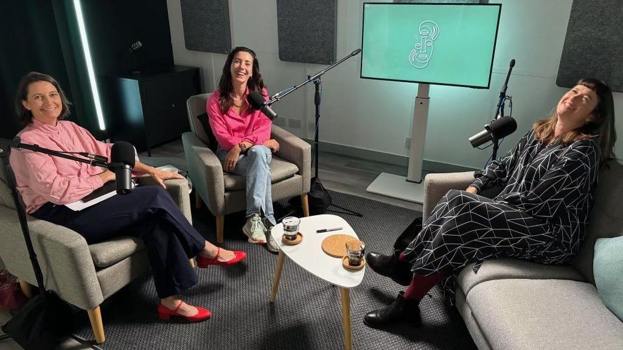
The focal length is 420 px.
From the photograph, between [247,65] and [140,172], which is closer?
[140,172]

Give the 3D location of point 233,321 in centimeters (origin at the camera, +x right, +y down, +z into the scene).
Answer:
(-36, 67, 194)

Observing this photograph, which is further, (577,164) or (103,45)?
(103,45)

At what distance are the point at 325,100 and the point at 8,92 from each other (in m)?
2.48

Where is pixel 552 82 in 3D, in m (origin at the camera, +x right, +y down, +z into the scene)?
(1.63, -0.62, 2.85)

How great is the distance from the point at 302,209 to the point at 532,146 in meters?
1.46

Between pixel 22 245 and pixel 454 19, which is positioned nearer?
pixel 22 245

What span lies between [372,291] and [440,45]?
1653 millimetres

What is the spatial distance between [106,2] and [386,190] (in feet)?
9.58

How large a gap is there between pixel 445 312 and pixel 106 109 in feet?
11.2

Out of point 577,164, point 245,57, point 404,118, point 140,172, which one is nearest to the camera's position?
point 577,164

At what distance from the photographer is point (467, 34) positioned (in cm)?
266

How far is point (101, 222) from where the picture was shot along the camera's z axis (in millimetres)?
1791

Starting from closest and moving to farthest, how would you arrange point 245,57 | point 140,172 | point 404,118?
point 140,172
point 245,57
point 404,118

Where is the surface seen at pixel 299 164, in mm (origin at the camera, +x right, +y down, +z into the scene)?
(-79, -68, 2676)

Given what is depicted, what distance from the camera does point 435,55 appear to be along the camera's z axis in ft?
9.14

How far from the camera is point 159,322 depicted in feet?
6.32

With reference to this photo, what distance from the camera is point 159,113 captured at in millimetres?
3865

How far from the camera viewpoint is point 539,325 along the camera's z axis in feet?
4.68

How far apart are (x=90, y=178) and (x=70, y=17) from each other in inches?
91.1

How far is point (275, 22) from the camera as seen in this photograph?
3693 millimetres

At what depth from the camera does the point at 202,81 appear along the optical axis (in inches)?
171

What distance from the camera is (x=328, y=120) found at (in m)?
3.80
